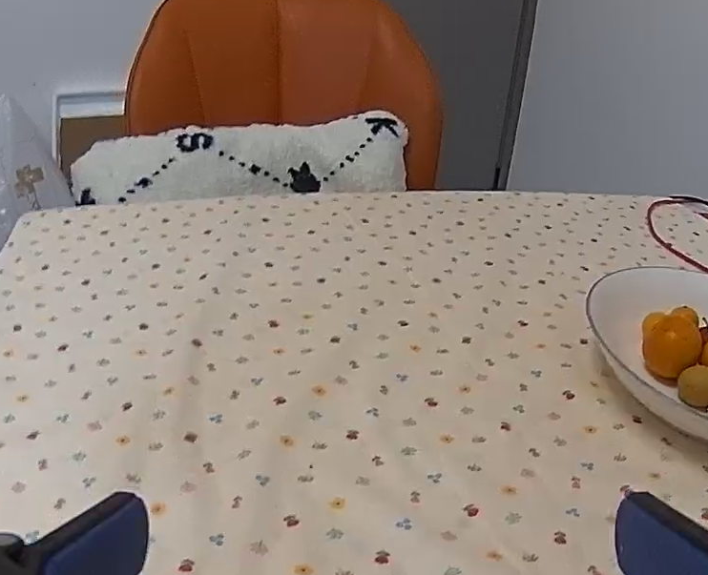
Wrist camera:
depth check: the point at (436, 531) vs the point at (35, 129), which is farther
Tell me briefly.
That's the point at (35, 129).
Farther one, the point at (260, 506) or the point at (548, 0)? Tell me briefly.
The point at (548, 0) sits farther back.
Which is closer to the camera if you compare the point at (80, 180) and the point at (66, 24)? Tell me briefly.
The point at (80, 180) is in front.
Give me the range from the camera to the point at (375, 499). No need to be exact. Tell me briefly.
Its depth is about 336 millimetres.
